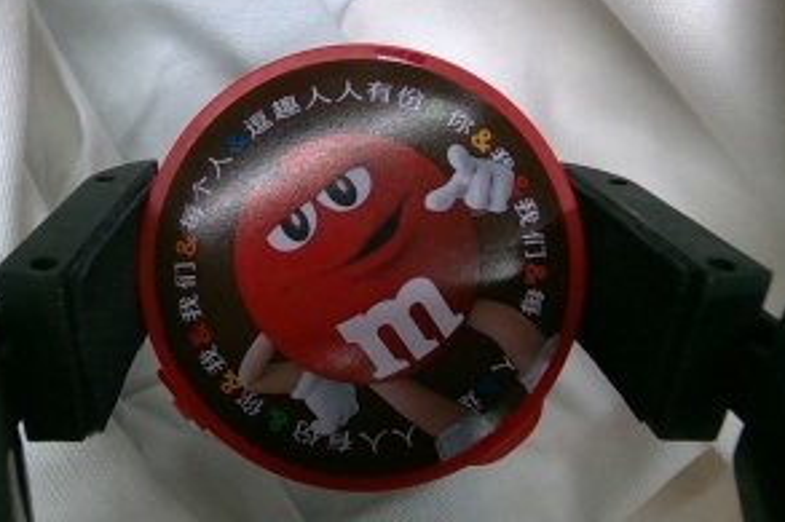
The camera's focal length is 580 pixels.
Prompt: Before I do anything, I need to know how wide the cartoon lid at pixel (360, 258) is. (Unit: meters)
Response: 0.065m

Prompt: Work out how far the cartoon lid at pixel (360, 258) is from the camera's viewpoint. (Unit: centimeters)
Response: 8.5cm

